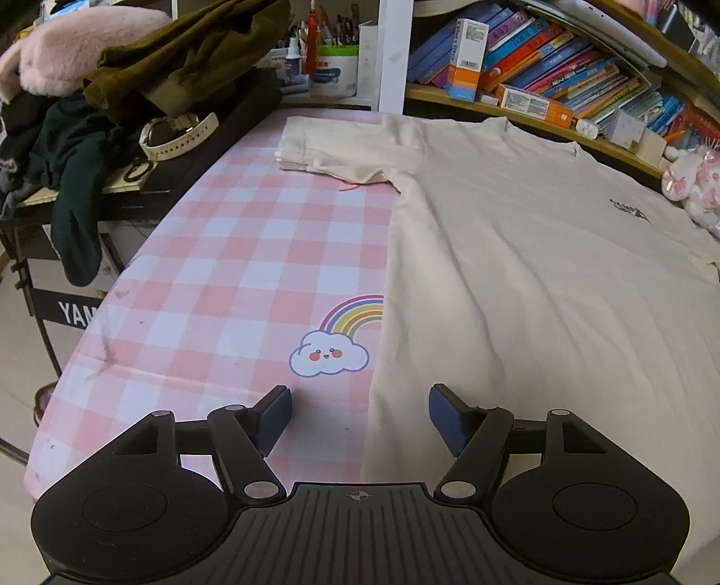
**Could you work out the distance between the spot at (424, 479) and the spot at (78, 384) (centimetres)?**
20.2 centimeters.

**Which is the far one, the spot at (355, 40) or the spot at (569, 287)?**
The spot at (355, 40).

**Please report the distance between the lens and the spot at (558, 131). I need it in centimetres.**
45.2 centimeters.

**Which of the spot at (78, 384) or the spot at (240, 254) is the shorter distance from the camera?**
The spot at (78, 384).

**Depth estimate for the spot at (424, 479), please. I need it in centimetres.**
13.1 centimeters.

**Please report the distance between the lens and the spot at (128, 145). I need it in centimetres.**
29.2 centimeters.

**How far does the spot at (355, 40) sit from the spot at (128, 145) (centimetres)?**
48.4 centimeters.

